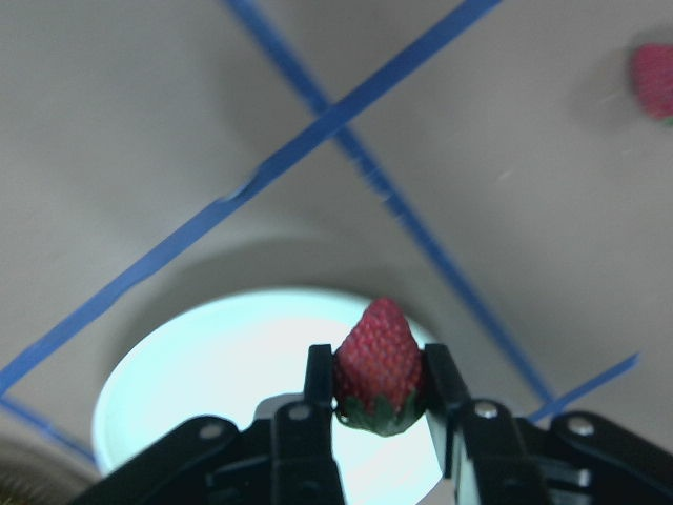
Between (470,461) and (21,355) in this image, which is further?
(21,355)

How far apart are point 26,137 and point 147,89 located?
55mm

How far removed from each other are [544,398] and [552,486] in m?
0.24

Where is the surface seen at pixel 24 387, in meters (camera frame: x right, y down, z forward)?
(-0.170, 0.073, 0.261)

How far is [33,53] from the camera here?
189mm

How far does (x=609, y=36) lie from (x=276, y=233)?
0.17m

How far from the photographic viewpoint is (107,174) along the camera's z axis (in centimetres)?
21.4

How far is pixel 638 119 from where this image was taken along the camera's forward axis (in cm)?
23.4

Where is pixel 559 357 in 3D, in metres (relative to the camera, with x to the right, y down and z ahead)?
(0.132, 0.065, 0.300)

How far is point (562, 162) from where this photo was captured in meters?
0.24

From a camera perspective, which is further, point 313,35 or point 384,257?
point 384,257

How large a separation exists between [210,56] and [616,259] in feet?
0.76

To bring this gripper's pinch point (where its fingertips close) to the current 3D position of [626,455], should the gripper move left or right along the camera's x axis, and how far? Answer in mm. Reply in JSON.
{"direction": "right", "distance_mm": 43}

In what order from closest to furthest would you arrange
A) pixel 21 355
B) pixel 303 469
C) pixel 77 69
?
pixel 303 469 → pixel 77 69 → pixel 21 355

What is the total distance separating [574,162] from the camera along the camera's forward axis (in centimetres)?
24.0

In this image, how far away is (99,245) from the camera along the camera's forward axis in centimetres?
22.9

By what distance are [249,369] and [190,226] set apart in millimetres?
86

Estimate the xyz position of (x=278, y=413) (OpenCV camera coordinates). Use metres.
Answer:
(-0.015, 0.036, 0.108)

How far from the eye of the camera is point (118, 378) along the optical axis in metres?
0.24

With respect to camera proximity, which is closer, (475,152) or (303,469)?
(303,469)

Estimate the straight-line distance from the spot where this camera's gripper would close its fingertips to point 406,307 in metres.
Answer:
0.11

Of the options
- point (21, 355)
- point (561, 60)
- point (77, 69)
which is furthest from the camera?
point (21, 355)

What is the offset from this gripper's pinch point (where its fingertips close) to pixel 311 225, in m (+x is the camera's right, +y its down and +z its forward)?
(-0.027, -0.051, 0.078)

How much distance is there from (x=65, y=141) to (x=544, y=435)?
0.21m

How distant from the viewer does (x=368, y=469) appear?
0.31 meters

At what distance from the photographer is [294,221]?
0.23 metres

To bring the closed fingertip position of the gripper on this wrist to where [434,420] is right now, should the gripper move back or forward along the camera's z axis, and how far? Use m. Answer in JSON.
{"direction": "back", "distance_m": 0.023}
